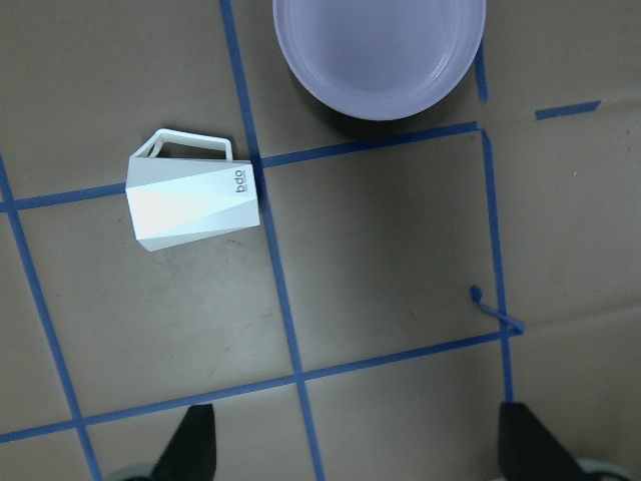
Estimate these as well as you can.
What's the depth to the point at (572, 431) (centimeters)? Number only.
57.8
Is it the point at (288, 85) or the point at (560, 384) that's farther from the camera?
point at (560, 384)
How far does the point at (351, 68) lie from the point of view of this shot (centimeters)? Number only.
45.3
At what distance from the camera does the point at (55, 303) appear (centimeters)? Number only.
47.0
